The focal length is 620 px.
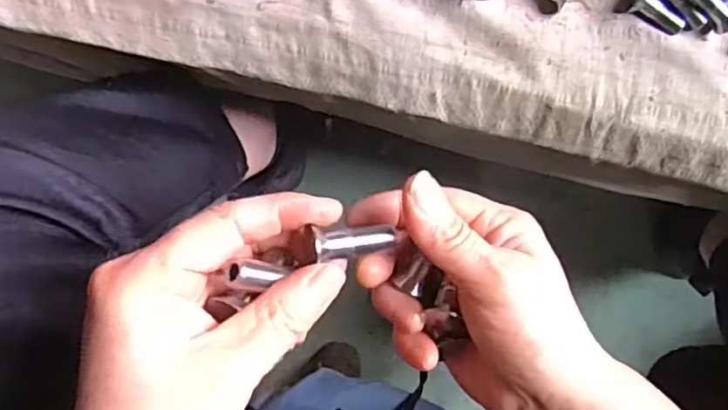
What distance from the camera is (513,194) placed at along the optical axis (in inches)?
27.81

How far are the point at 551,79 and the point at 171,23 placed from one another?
0.23 metres

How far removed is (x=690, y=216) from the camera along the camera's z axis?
0.60 m

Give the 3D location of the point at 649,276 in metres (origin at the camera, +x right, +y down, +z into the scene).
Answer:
(0.318, 0.080, 0.635)

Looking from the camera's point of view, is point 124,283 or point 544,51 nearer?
point 124,283

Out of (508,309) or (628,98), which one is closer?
(508,309)

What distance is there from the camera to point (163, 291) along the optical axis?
22.3 centimetres

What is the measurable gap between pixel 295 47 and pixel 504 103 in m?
0.13

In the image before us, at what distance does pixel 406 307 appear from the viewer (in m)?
0.26

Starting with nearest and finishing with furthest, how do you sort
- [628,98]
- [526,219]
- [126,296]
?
[126,296] < [526,219] < [628,98]

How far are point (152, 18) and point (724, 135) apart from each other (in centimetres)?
35.3

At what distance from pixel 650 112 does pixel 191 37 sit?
0.28 meters

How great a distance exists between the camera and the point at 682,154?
0.37 meters

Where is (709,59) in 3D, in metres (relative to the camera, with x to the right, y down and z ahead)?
(0.215, -0.091, 0.350)

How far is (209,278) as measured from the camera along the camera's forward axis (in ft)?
0.81

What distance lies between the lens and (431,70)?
369mm

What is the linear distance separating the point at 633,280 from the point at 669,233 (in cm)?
7.0

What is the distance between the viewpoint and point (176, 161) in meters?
0.43

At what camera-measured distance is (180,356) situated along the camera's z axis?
219 millimetres

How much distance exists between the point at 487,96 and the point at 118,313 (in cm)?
23.9

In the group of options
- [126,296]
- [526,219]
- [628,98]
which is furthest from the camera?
[628,98]

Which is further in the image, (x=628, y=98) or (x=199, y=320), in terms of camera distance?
(x=628, y=98)

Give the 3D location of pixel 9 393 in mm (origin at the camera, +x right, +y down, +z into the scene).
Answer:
(-145, 80, 296)
